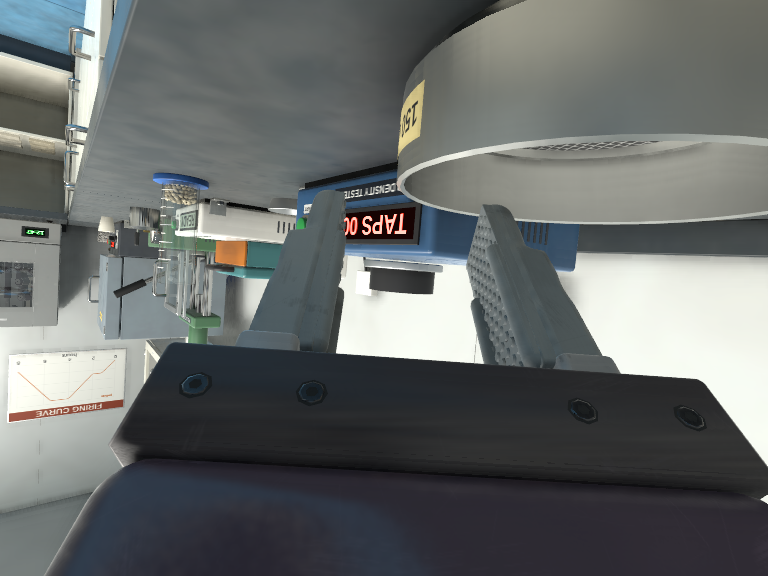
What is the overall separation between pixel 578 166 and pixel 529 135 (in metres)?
0.198

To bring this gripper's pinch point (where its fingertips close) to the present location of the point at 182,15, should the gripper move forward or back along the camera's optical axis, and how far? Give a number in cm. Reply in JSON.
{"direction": "forward", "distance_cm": 2.1}

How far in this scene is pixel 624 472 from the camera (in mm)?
56

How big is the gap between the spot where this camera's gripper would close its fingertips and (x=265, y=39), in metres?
0.120

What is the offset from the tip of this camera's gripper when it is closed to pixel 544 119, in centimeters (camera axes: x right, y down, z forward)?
(4.3, -3.3, -2.2)

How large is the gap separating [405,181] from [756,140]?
14.8 centimetres

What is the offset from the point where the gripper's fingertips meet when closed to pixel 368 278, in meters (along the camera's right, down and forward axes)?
(-0.055, -0.006, 1.001)

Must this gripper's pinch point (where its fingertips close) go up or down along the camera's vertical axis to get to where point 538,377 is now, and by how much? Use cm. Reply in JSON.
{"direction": "down", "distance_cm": 3.7}

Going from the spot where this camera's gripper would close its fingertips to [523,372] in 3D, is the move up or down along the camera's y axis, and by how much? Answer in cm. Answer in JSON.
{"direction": "down", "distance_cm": 3.7}

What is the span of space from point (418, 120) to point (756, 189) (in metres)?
0.193

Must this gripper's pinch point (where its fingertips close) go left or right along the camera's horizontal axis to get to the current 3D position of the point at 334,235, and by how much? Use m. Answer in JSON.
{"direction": "left", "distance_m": 0.024}

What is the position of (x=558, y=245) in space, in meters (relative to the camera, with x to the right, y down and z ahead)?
(0.203, -0.049, 0.462)

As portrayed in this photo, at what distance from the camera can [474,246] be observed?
0.490 feet

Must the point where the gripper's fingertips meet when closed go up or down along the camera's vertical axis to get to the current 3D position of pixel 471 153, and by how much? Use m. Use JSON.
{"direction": "up", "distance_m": 0.028}

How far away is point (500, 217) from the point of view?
135mm

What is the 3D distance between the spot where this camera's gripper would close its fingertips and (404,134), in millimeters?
65

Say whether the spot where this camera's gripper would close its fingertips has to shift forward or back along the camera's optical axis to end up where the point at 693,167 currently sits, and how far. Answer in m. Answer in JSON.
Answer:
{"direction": "forward", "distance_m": 0.100}

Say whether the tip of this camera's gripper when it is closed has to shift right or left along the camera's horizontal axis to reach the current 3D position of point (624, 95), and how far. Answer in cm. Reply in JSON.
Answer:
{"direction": "right", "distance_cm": 6.3}

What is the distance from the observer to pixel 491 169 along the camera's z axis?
30.3 centimetres

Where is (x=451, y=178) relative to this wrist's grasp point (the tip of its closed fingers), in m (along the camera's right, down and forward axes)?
(0.039, -0.057, 0.135)
